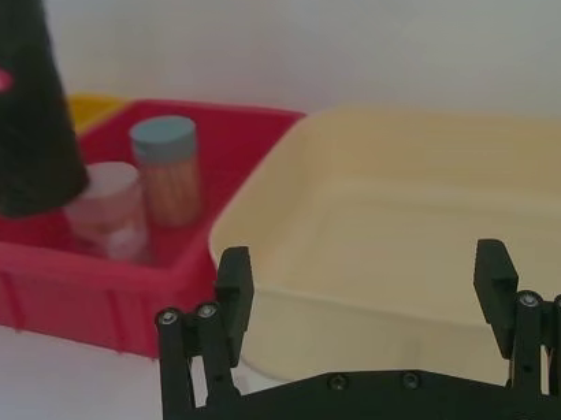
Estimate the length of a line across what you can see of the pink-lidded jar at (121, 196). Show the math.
True size: about 5.8 cm
Edges: (95, 245), (136, 169)
Size in the image = sqrt((136 - 95)^2 + (245 - 169)^2) = 86 px
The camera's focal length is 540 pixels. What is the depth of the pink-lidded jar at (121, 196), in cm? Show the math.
Distance = focal length * true size / size in the image = 540 * 5.8 / 86 = 36.4 cm
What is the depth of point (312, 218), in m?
0.447
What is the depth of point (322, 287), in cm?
37.9
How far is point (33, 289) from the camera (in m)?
0.317
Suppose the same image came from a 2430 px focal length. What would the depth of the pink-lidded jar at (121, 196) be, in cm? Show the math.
Distance = focal length * true size / size in the image = 2430 * 5.8 / 86 = 163.9 cm
